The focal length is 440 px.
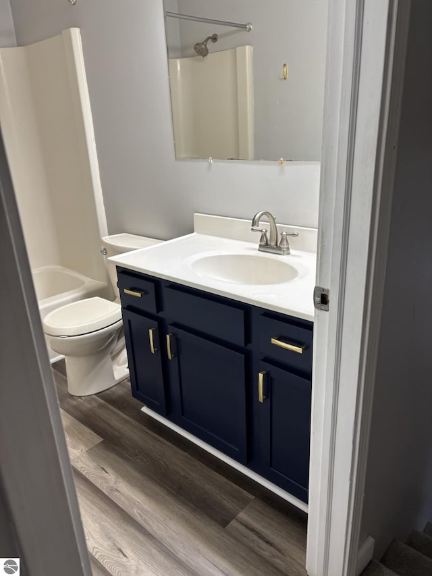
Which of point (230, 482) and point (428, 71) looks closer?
point (428, 71)

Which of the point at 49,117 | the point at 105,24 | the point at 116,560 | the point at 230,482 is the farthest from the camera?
the point at 49,117

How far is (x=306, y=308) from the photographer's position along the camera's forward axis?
136 centimetres

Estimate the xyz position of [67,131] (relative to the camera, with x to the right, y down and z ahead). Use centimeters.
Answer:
(-95, -100, 283)

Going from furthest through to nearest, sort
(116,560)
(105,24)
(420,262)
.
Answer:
1. (105,24)
2. (116,560)
3. (420,262)

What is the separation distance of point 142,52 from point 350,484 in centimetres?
213

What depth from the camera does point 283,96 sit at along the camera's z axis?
179cm

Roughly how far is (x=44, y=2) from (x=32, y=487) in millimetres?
3010

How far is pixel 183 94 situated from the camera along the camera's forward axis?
213 centimetres

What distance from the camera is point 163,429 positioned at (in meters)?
2.15

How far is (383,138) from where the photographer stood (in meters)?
0.90

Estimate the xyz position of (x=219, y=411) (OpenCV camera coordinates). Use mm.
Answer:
(12, 499, 1784)

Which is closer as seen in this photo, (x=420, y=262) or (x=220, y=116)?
(x=420, y=262)

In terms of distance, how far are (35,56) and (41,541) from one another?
120 inches

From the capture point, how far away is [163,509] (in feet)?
5.63

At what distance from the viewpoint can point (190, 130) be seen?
2.17 m

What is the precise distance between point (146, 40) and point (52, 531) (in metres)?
2.26

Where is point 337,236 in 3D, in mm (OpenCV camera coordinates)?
(279, -119, 1016)

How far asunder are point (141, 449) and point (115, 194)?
1515 mm

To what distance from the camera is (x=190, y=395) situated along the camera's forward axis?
6.22 ft

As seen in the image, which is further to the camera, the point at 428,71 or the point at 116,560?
the point at 116,560

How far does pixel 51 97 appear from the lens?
2.83 metres

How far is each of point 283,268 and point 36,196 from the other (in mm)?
2160
